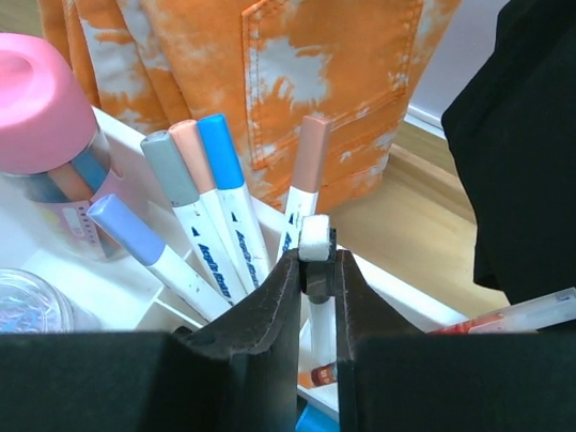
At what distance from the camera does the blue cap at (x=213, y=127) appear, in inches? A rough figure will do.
approximately 7 inches
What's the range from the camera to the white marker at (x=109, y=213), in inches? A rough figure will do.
approximately 6 inches
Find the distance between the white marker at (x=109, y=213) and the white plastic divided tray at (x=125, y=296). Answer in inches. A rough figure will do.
approximately 4 inches
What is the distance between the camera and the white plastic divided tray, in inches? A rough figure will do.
approximately 9 inches
